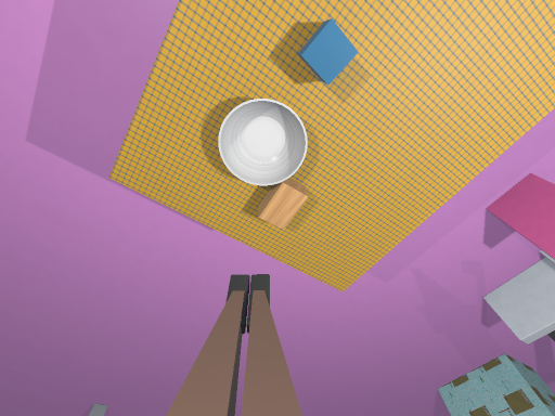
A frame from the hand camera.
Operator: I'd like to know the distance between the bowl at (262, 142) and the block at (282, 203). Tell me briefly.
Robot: Going straight from the bowl at (262, 142) to the block at (282, 203) covers 0.103 meters.
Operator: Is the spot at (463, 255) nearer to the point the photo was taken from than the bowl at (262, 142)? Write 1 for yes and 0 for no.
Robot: 0
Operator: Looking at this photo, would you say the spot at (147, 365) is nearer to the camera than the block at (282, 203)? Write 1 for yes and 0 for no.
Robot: 0
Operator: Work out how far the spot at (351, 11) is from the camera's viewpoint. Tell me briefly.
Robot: The spot at (351, 11) has a depth from the camera of 0.339 meters.
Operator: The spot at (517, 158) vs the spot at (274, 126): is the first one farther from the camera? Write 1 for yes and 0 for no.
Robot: 1
